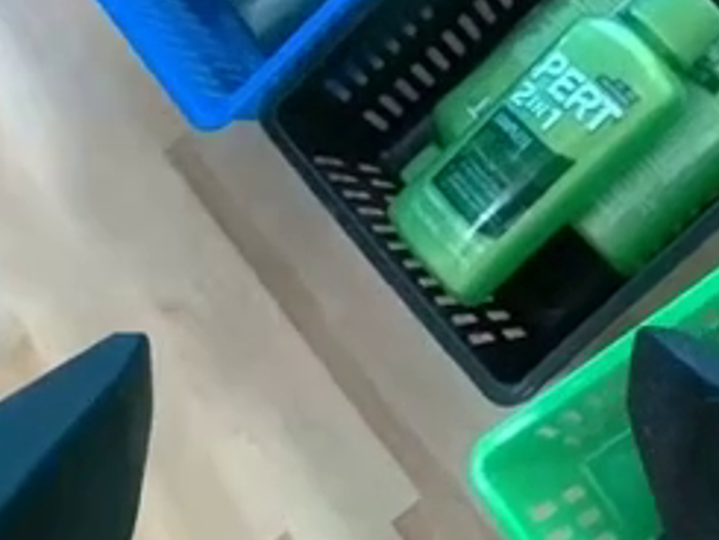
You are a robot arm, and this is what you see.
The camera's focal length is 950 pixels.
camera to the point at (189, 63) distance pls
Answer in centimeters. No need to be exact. ~30 cm.
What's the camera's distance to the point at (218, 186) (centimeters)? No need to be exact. ~34 cm.
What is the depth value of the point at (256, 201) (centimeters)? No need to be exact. ~33 cm.
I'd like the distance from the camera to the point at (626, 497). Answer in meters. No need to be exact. ~0.27 m.
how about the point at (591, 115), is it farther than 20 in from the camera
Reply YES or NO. NO.
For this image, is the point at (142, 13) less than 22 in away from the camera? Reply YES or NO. YES.
